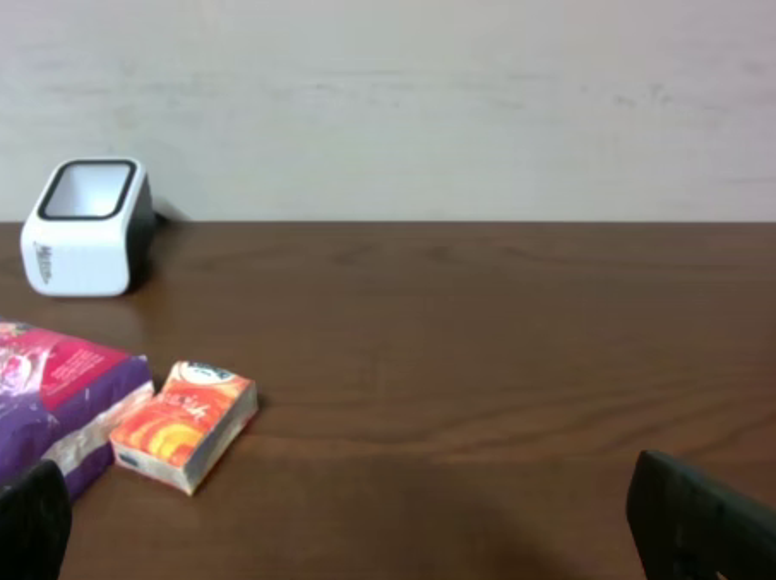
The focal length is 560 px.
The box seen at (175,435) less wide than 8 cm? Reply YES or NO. YES.
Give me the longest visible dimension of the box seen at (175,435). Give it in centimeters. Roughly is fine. ~7 cm.
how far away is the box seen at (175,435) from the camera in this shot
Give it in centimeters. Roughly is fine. ~29 cm.
